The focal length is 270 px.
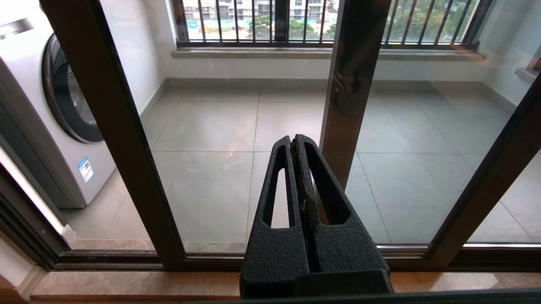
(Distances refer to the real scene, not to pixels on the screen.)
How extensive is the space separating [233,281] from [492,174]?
849 millimetres

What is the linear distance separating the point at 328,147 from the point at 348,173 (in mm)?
108

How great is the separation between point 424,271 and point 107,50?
110.9 centimetres

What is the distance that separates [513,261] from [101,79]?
129.9 centimetres

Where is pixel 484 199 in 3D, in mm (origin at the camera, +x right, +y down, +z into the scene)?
(498, 106, 627)

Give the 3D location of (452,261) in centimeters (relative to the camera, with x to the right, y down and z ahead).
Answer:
(60.4, 36.0, 89.3)

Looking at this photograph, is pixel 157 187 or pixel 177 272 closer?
pixel 157 187

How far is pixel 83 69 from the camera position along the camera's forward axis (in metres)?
0.492

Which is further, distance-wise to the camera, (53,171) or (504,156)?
(53,171)

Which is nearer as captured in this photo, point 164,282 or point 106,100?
point 106,100

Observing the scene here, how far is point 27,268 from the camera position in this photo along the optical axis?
3.077 ft

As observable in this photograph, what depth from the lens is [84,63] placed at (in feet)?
1.597

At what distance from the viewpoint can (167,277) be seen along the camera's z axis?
1007 millimetres

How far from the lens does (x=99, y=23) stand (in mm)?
450

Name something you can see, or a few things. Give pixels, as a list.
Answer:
- washing machine (63, 106)

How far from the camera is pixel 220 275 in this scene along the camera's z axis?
1.006m

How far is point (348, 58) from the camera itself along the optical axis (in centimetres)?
47.9

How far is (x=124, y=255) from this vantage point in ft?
3.410
